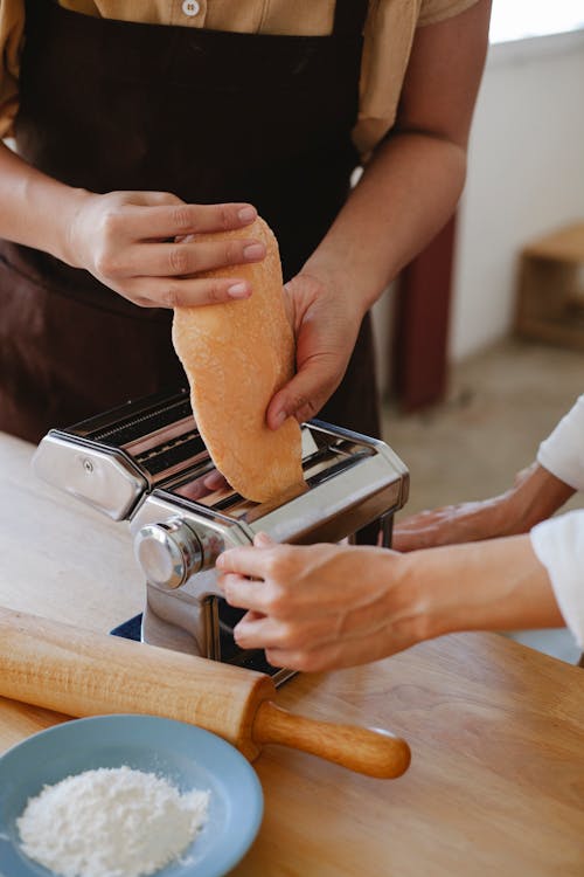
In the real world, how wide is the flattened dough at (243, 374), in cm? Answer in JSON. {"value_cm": 7.1}
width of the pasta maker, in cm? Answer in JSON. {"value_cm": 18.1}
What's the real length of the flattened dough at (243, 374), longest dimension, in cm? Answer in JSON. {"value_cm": 18.1}
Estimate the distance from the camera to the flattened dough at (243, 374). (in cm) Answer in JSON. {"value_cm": 108.0}
